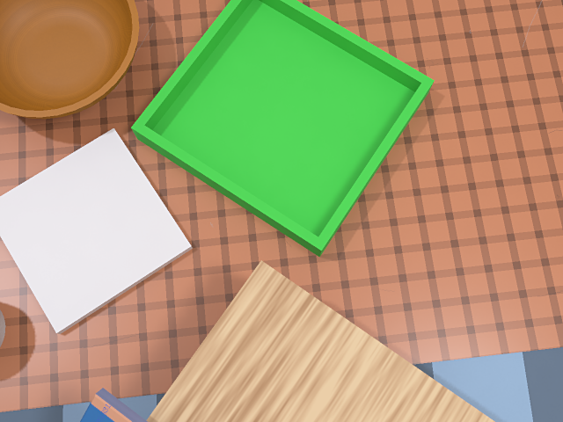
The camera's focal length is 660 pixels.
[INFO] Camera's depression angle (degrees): 75
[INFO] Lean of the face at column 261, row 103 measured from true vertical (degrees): 90
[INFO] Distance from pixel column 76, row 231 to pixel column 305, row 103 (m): 0.118
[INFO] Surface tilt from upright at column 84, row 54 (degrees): 90
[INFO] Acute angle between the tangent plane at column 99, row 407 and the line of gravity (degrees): 59
